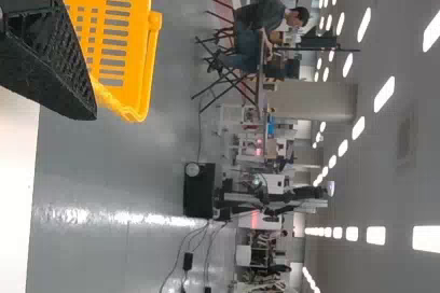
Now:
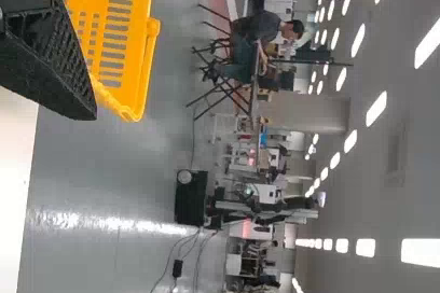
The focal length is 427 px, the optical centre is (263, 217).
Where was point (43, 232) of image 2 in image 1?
[52, 229]
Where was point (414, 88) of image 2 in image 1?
[422, 72]
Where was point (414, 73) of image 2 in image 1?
[422, 57]
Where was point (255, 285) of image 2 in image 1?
[265, 276]
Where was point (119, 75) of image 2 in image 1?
[120, 73]
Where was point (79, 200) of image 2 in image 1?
[87, 197]
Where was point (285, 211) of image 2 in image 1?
[294, 201]
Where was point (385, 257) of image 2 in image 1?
[396, 245]
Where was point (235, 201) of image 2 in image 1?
[243, 193]
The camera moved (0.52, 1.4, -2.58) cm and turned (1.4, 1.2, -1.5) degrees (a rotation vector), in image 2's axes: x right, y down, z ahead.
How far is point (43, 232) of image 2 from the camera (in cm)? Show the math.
In image 1: (52, 229)
Lens distortion: small
Corrected for the turn = (52, 229) rotated by (-1.4, -1.2, 1.5) degrees = (40, 234)
Parallax in x = 40 - 43 = -3 px, too small to triangulate
Estimated depth ≈ 200.0 cm
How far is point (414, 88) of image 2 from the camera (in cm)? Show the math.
In image 1: (422, 72)
Lens distortion: small
Corrected for the turn = (422, 72) rotated by (-1.4, -1.2, 1.5) degrees = (414, 89)
Parallax in y = 89 - 88 = 1 px, too small to triangulate
Estimated depth ≈ 524.2 cm
